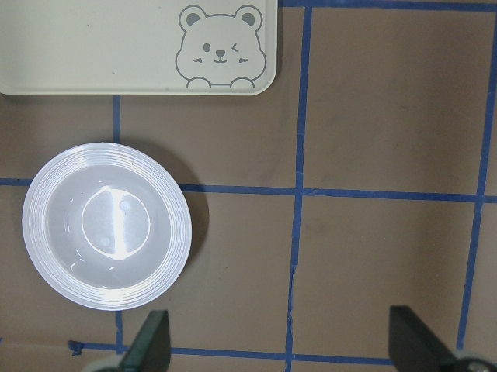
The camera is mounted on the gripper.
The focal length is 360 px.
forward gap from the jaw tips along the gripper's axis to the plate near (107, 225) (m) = 0.33
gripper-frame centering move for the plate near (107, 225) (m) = 0.21 left, 0.03 down
